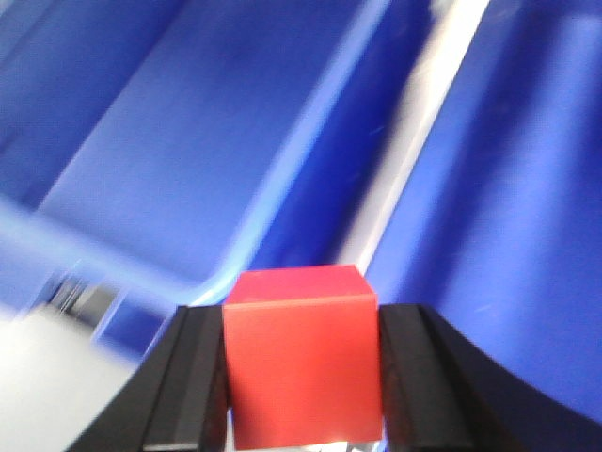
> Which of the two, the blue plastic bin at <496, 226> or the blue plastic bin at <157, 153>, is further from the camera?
the blue plastic bin at <157, 153>
